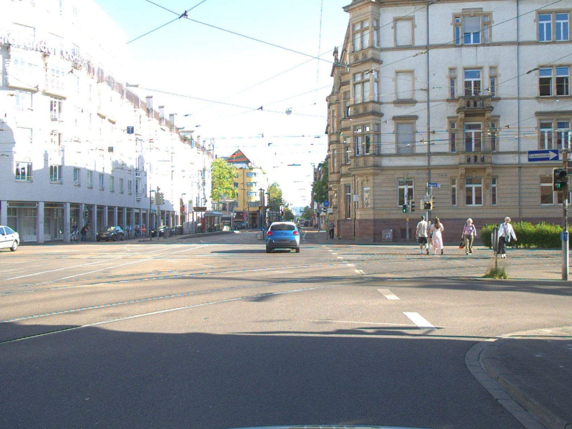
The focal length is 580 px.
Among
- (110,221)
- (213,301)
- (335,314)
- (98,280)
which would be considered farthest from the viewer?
(110,221)

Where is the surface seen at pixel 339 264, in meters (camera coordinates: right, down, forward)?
(1.97, 1.75, 21.18)

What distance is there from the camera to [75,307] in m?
10.5

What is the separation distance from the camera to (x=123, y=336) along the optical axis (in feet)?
25.6

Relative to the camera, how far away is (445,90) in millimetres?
43384

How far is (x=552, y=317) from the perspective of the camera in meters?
9.63

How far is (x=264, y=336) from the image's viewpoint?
7851 millimetres

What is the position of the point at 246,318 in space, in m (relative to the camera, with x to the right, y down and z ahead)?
(-0.62, 1.59, 9.27)

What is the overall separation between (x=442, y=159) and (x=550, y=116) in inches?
334

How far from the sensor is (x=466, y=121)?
43160 millimetres

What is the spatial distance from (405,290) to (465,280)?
2.62 metres

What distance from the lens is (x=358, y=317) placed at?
946 centimetres

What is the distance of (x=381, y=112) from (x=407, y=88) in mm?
2667

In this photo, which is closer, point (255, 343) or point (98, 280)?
point (255, 343)

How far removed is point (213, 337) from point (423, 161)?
38.1 m

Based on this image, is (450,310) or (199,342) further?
(450,310)

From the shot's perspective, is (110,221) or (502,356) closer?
(502,356)

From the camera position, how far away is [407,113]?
4401cm

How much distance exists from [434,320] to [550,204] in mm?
37584

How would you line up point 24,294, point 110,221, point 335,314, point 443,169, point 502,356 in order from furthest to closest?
point 110,221
point 443,169
point 24,294
point 335,314
point 502,356

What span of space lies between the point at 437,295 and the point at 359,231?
1307 inches

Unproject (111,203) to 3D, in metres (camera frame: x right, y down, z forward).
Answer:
(-19.17, -1.12, 63.96)

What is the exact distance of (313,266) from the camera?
20.4 meters
